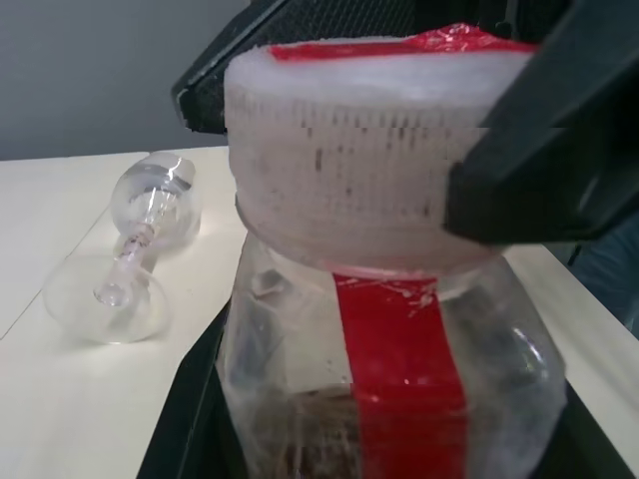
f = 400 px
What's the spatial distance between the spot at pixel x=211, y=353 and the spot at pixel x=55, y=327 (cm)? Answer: About 24.2 cm
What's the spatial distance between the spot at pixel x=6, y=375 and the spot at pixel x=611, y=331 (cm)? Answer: About 36.2 cm
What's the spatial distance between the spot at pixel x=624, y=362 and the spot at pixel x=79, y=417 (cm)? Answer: About 29.8 cm
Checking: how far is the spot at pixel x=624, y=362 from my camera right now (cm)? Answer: About 22.1 cm
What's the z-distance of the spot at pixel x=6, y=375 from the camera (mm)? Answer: About 225 mm
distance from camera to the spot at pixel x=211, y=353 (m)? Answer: About 0.067 m
